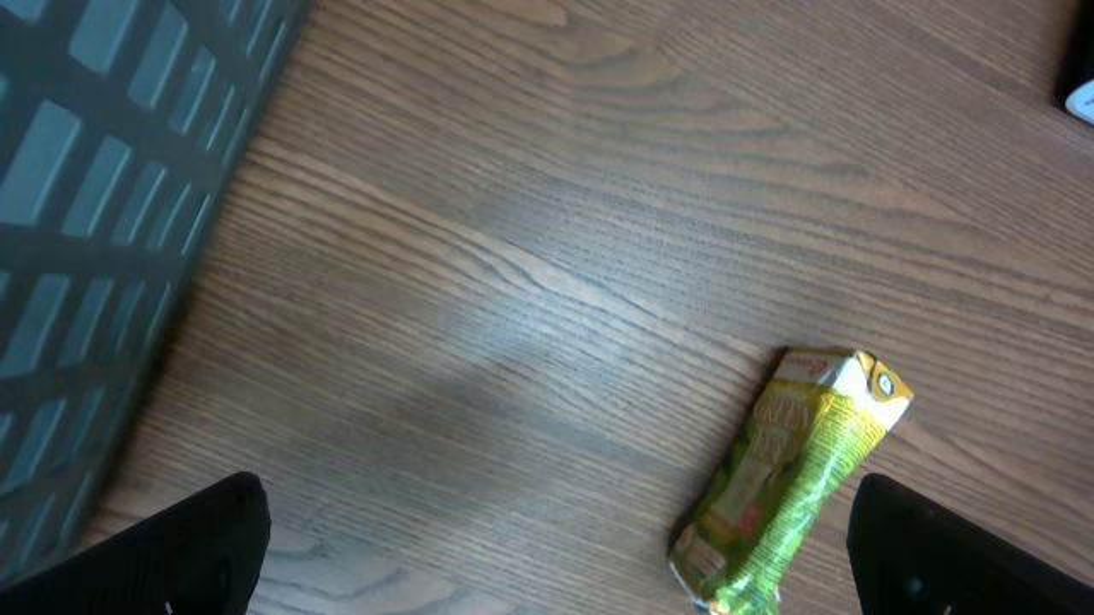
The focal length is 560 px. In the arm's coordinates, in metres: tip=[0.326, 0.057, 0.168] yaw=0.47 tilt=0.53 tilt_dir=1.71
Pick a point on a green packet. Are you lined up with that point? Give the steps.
Green packet: pixel (833, 402)
Where the gripper would land: (480, 394)
Gap right in the picture ≈ 0.151 m
Gap up in the picture ≈ 0.001 m
Picture right, in the arm's axes = (cos(yaw), sin(yaw)) = (cos(0.47), sin(0.47)) = (0.892, 0.453)
Picture up, in the arm's axes = (-sin(yaw), cos(yaw)) = (-0.453, 0.892)
Move = gap right × picture right + gap up × picture up = 0.151 × (0.892, 0.453) + 0.001 × (-0.453, 0.892) = (0.134, 0.069) m
Goal = tip + move = (0.326, 0.057) + (0.134, 0.069) = (0.460, 0.126) m
Distance to move = √(0.134² + 0.069²) = 0.151 m
Lined up (within 0.02 m)? 0.151 ≥ 0.02, so no
